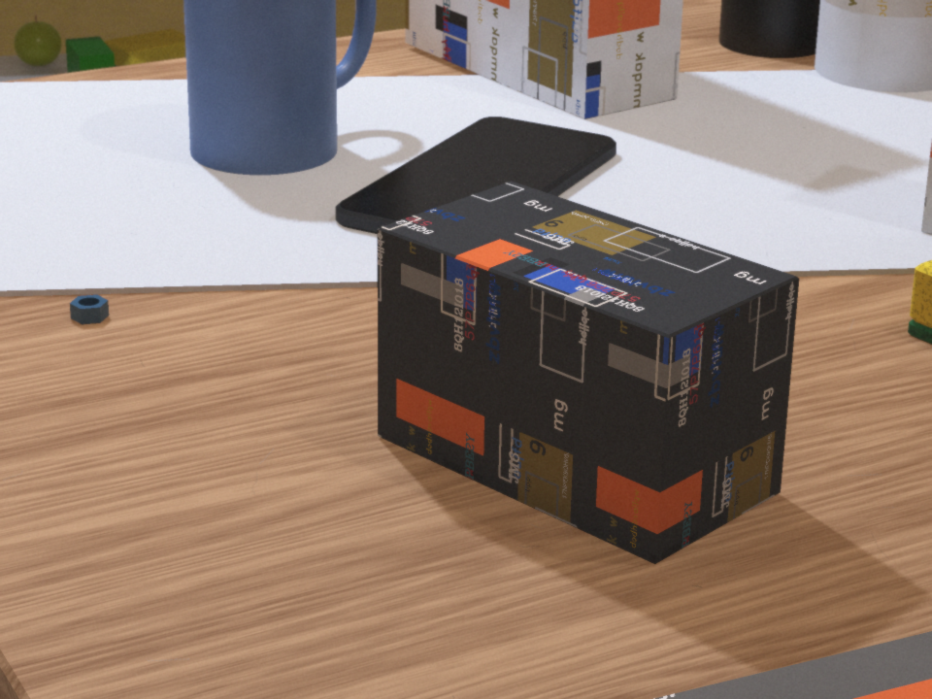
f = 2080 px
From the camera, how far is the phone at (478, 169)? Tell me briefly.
The depth is 93.9cm.
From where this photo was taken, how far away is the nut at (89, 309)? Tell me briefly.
That's 80.0cm.
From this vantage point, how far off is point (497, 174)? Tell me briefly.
Somewhere near 93.4cm.
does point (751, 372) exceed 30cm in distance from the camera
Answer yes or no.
Yes.
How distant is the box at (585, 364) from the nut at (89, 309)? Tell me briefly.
About 24.5cm, straight-line.
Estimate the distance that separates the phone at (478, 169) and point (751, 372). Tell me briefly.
My estimate is 31.4cm.
